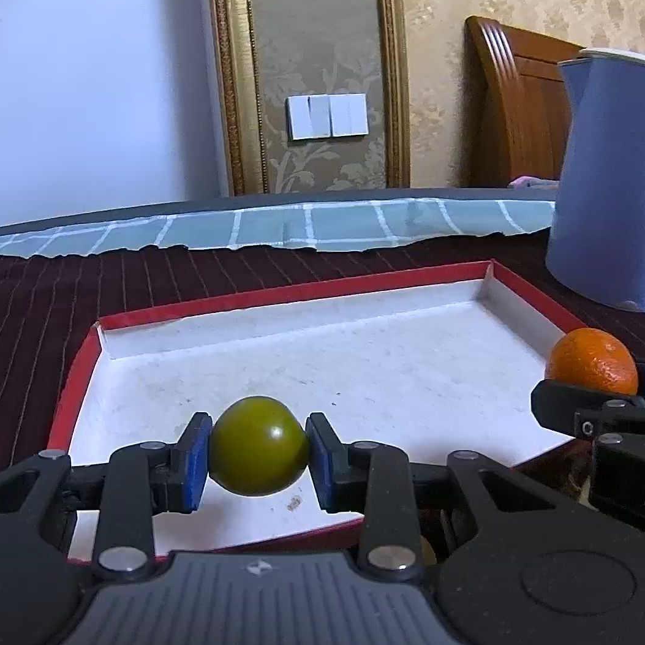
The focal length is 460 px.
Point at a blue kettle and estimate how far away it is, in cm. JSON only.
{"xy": [622, 225], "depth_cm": 29.8}
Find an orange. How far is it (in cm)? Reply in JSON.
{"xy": [587, 358], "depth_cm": 13.8}
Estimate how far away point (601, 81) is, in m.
0.269
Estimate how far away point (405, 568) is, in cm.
5.7
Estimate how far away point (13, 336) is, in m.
0.360
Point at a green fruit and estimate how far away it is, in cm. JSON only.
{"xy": [257, 443], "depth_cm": 12.9}
